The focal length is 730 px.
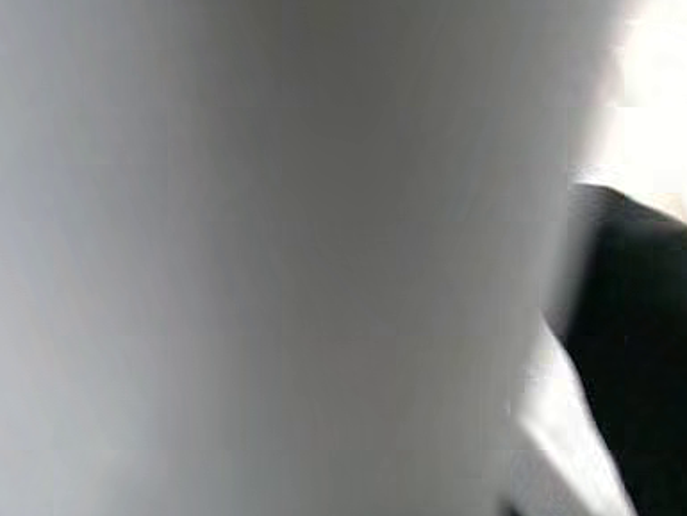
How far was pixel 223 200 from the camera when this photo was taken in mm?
46

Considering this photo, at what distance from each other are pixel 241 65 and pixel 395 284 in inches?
0.74

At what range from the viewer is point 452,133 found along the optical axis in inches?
1.79

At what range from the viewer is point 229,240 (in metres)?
0.05

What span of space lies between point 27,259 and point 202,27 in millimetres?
21

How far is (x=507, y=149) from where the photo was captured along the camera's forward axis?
48 millimetres

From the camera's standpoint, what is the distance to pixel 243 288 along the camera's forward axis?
0.05m

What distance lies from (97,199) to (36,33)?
1.2 centimetres

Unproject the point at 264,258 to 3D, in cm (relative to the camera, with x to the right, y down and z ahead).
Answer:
(-0.5, 0.0, 4.9)

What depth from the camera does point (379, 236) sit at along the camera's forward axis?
0.05 meters

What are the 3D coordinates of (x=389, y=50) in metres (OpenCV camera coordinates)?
(0.003, -0.012, 0.042)

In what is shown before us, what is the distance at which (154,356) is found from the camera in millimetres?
52

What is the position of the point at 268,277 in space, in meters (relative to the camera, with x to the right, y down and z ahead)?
(-0.005, 0.001, 0.049)

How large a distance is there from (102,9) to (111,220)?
1.4cm

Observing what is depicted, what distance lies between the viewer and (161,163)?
0.04 m

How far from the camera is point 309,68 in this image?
0.137 ft
